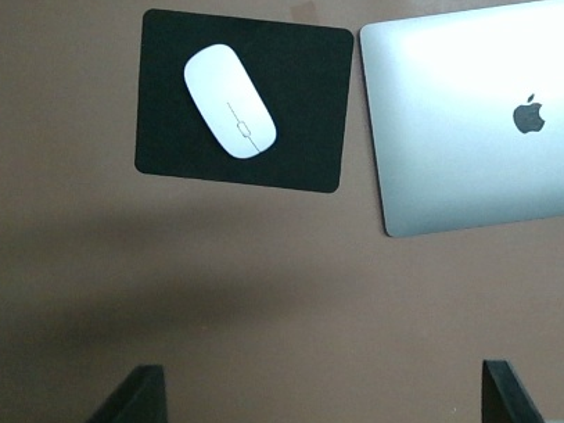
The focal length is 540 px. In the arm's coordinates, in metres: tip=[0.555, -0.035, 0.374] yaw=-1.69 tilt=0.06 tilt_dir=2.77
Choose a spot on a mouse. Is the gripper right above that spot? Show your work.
Mouse: at (227, 101)
Where the gripper would land: (356, 178)
Offset right in the picture ≈ -0.118 m
Offset up in the picture ≈ 0.079 m
Picture right, in the arm's axes = (cos(yaw), sin(yaw)) = (cos(-1.69), sin(-1.69)) = (-0.119, -0.993)
Picture up, in the arm's axes = (-sin(yaw), cos(yaw)) = (0.993, -0.119)
Move = offset right × picture right + offset up × picture up = -0.118 × (-0.119, -0.993) + 0.079 × (0.993, -0.119) = (0.092, 0.108) m
New position = tip + move = (0.555, -0.035) + (0.092, 0.108) = (0.647, 0.073) m
Length of the move = √(0.092² + 0.108²) = 0.142 m
Lined up (within 0.02 m)? 0.142 ≥ 0.02, so no
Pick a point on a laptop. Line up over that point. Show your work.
Laptop: at (527, 110)
Where the gripper would land: (356, 178)
Offset right in the picture ≈ 0.170 m
Offset up in the picture ≈ 0.065 m
Picture right, in the arm's axes = (cos(yaw), sin(yaw)) = (cos(-1.69), sin(-1.69)) = (-0.119, -0.993)
Picture up, in the arm's axes = (-sin(yaw), cos(yaw)) = (0.993, -0.119)
Move = offset right × picture right + offset up × picture up = 0.170 × (-0.119, -0.993) + 0.065 × (0.993, -0.119) = (0.044, -0.177) m
New position = tip + move = (0.555, -0.035) + (0.044, -0.177) = (0.599, -0.212) m
Length of the move = √(0.044² + (-0.177)²) = 0.182 m
Lined up to begin with (within 0.02 m)? 0.182 ≥ 0.02, so no
